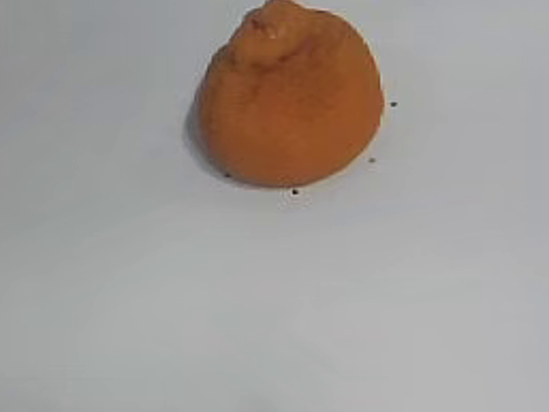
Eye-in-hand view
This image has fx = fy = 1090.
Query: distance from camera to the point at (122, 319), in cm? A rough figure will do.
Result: roughly 43 cm
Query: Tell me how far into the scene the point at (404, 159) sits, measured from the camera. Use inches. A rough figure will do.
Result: roughly 19 in
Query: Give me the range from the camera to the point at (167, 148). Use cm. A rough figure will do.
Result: roughly 49 cm
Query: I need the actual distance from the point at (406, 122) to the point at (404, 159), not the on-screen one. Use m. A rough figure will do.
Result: roughly 0.02 m
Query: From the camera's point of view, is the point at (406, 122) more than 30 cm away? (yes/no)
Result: yes
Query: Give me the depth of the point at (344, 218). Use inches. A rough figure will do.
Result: roughly 18 in
